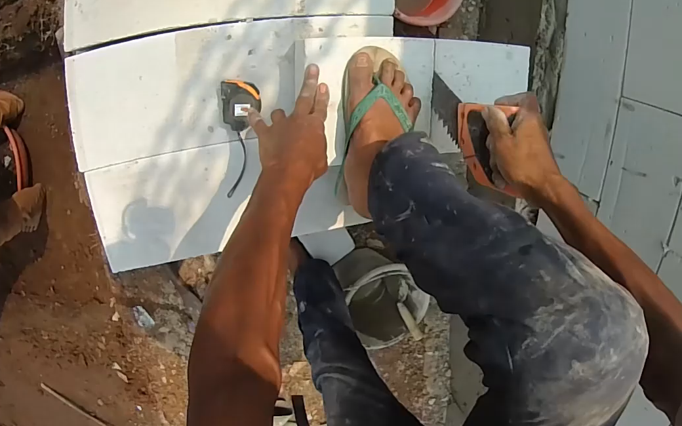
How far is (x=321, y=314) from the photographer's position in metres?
0.919

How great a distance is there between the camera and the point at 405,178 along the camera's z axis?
43.3 cm

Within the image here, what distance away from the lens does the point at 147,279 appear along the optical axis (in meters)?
1.134

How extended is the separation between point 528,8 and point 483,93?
0.418m

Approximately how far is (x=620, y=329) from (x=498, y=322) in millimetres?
78

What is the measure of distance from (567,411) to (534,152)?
288 millimetres

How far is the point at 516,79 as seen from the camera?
65.7cm

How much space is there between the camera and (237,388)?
264 millimetres

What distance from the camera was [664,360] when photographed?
0.882 ft

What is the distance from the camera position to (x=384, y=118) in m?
0.566

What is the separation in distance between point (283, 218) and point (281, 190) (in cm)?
3.2

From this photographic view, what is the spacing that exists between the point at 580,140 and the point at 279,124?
26.66 inches

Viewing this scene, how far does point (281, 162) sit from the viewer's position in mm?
436

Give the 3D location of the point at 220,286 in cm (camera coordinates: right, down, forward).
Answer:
(-10.0, 5.7, 31.5)

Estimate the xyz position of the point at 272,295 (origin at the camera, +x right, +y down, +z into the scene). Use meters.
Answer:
(-0.062, 0.070, 0.348)

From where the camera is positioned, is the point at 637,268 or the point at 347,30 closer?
the point at 637,268

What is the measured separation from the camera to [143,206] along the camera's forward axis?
0.657 m

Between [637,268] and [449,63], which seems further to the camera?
[449,63]

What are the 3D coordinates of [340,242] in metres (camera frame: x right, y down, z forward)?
(-0.003, 0.083, 1.151)

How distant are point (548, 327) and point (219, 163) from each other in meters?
0.595
